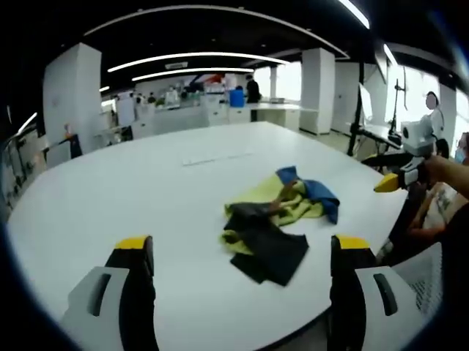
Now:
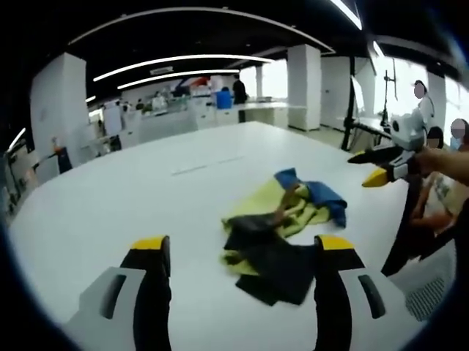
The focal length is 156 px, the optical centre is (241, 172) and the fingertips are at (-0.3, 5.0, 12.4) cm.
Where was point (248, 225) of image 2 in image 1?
[246, 211]
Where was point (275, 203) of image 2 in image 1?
[273, 195]
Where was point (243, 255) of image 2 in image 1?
[240, 236]
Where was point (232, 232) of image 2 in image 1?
[232, 216]
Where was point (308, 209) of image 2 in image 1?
[304, 204]
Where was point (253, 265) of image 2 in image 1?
[248, 245]
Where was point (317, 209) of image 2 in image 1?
[312, 204]
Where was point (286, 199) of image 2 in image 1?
[284, 193]
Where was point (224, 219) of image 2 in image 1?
[227, 204]
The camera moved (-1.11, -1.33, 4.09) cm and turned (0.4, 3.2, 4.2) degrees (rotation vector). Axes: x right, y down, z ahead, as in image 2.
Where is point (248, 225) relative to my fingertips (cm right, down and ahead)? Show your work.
In image 1: (246, 211)
Lens distortion: too large to triangulate
Depth ≈ 23.8 cm
Right of the camera ≈ 1.3 cm
Down from the camera ≈ 8.6 cm
From the fingertips = (right, down, depth) - fingertips = (1.3, 8.6, 23.8) - (-0.3, 5.0, 12.4) = (1.6, 3.6, 11.4) cm
Between the fingers? no
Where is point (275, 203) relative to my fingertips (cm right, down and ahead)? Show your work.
In image 1: (273, 195)
Lens distortion: small
Without the rotation = (273, 195) rotated by (-0.4, -3.2, -4.2) degrees = (266, 194)
Shift in x = 266 - 275 = -9 px, too small to triangulate
Depth ≈ 34.3 cm
Right of the camera ≈ 7.7 cm
Down from the camera ≈ 7.1 cm
From the fingertips = (right, down, depth) - fingertips = (7.7, 7.1, 34.3) - (-0.3, 5.0, 12.4) = (8.0, 2.1, 21.9) cm
Between the fingers? no
